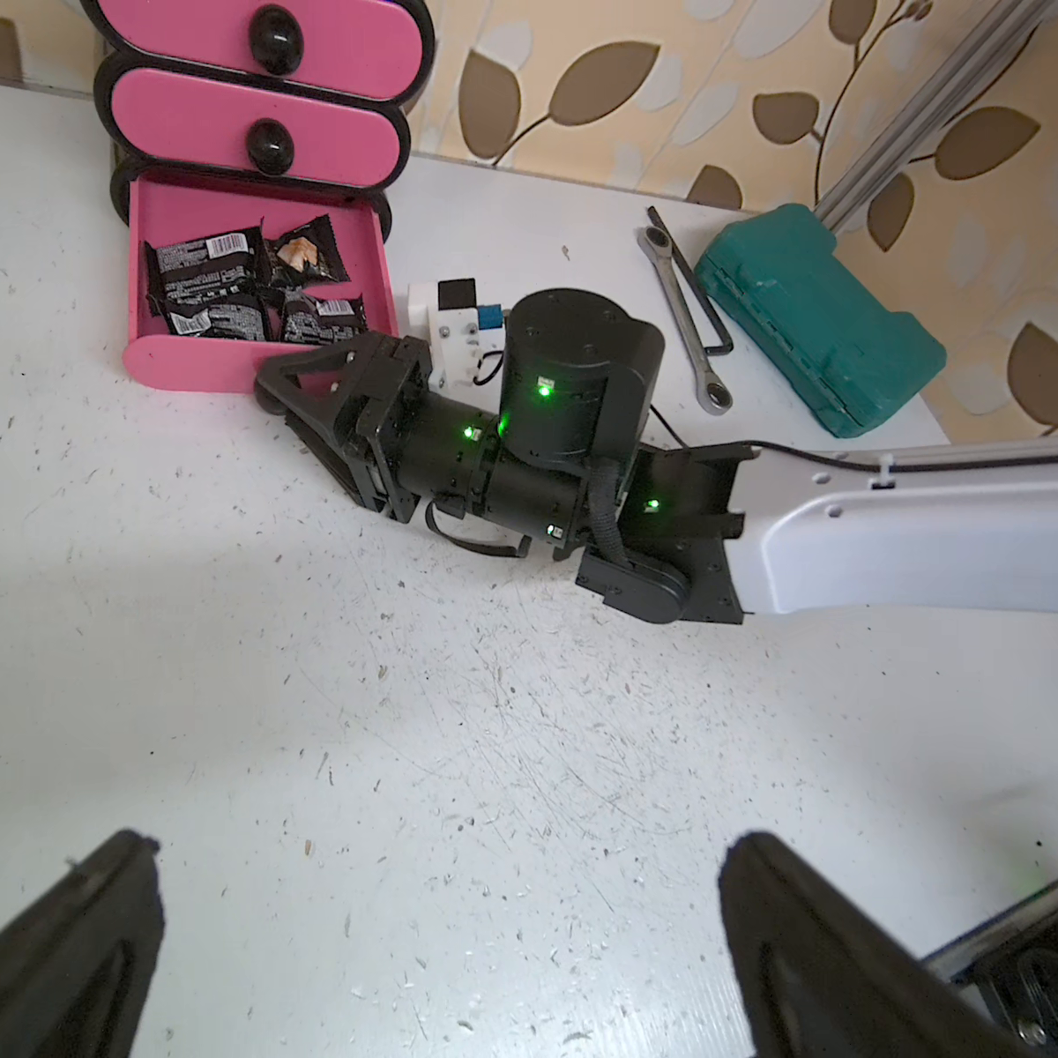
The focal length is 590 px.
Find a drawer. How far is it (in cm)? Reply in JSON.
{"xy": [339, 46], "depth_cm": 35.0}
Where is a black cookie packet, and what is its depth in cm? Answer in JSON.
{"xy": [322, 321], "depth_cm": 41.7}
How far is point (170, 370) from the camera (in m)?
0.37
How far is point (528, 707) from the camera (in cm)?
37.1
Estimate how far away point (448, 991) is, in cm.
29.4
